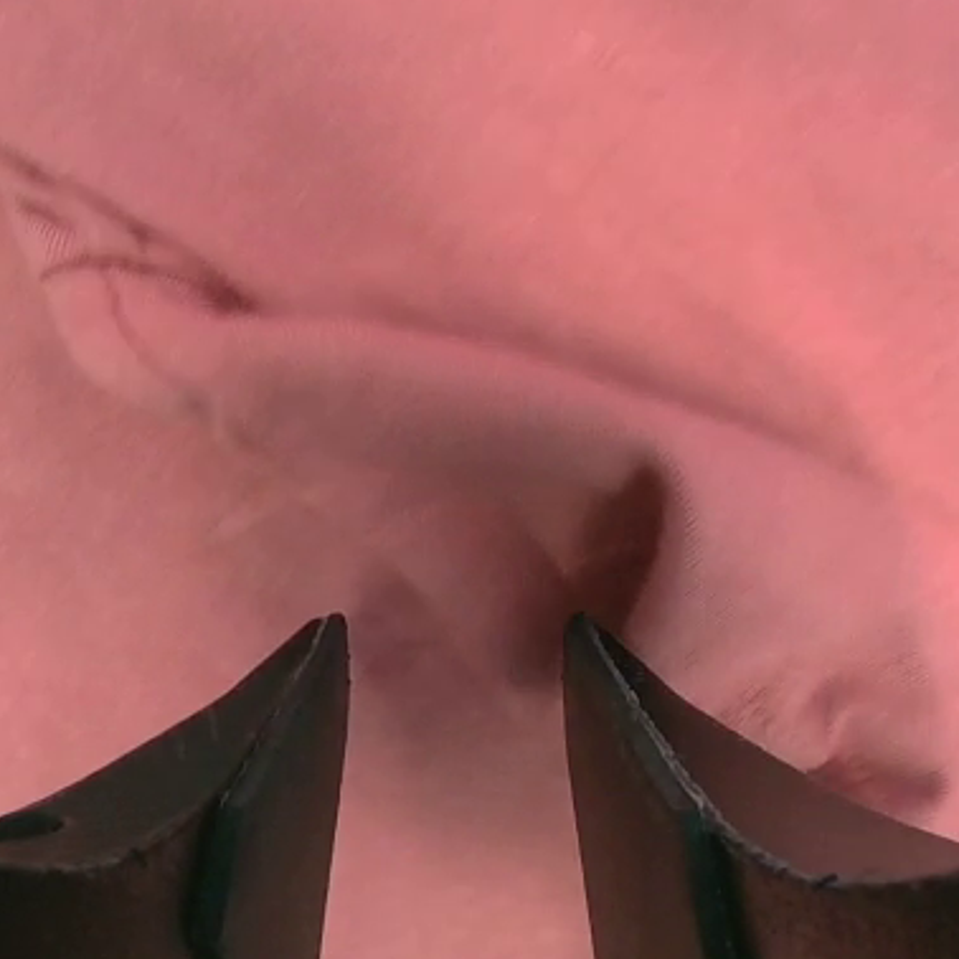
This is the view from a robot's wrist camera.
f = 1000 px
Looking down the gripper's axis, how far ahead of the tips is the cloth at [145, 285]? Use mm.
around 29 millimetres

Gripper pointing at the cloth with under 40 millimetres of offset from its axis?
no

